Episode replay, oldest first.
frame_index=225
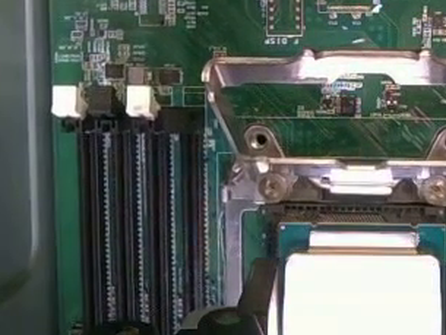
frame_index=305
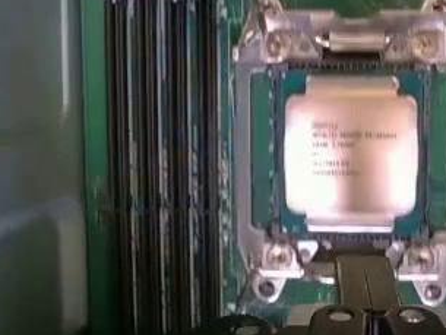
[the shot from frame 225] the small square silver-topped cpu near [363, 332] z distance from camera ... 14 centimeters
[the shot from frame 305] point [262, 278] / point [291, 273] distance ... 1 centimeter
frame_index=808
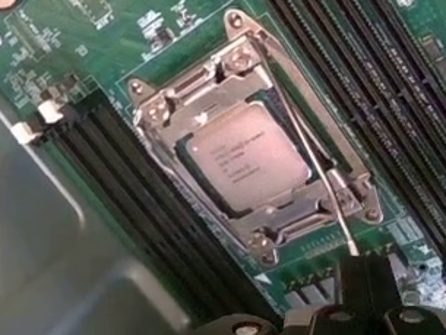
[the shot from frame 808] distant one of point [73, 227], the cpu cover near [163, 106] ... point [73, 227]
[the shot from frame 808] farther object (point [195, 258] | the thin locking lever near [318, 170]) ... point [195, 258]
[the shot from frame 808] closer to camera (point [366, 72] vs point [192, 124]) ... point [366, 72]
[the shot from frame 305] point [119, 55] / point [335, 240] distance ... 9 centimeters
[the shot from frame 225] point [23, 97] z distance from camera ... 17 centimeters
